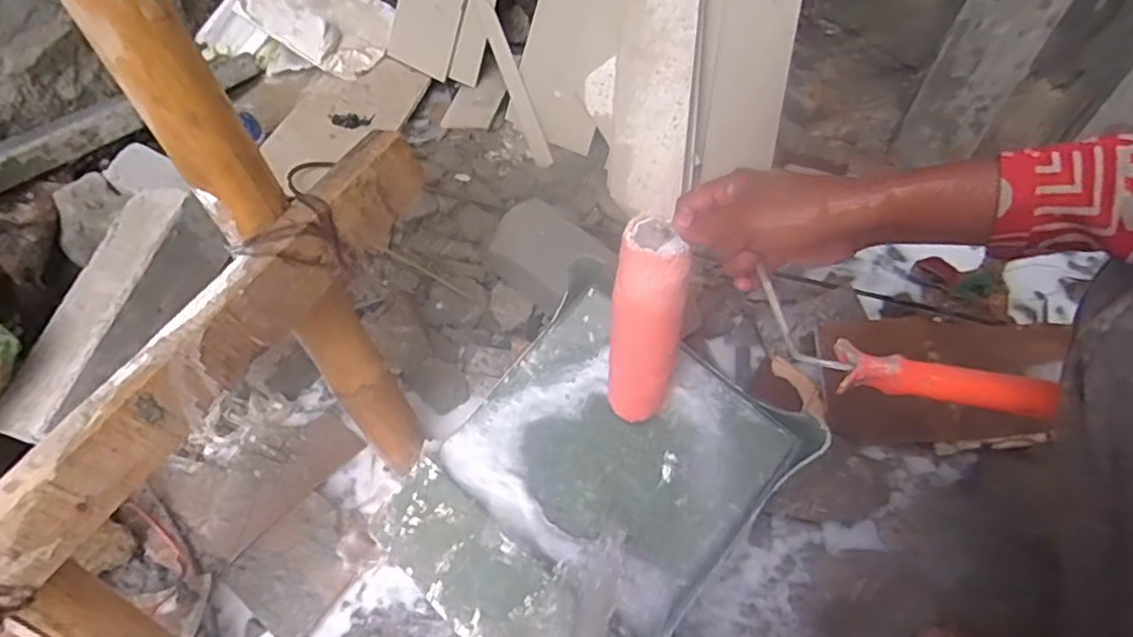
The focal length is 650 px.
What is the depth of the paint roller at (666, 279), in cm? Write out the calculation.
Edges: (608, 387), (1059, 387)
True size ≈ 39.2 cm
Apparent size = 1059 − 608 = 451 px
Distance from the camera = focal length × true size / apparent size = 650 × 39.2 / 451 = 56.5 cm
